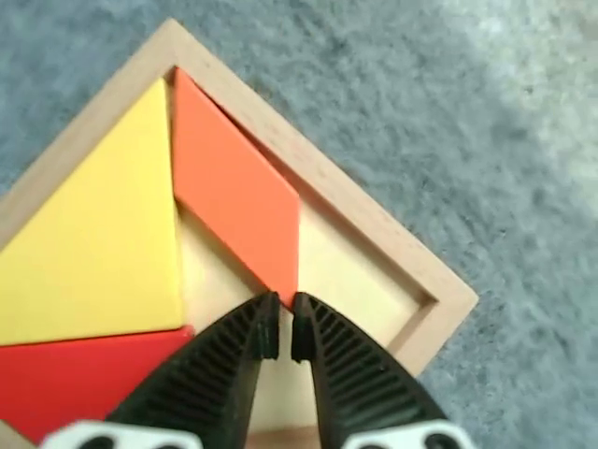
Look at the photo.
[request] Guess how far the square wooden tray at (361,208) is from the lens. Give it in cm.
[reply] About 12.5 centimetres
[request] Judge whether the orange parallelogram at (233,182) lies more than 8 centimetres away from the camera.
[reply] Yes
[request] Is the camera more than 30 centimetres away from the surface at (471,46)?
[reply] No
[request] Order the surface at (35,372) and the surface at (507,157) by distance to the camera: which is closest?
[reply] The surface at (35,372)
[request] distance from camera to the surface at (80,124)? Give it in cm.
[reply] About 11.5 centimetres
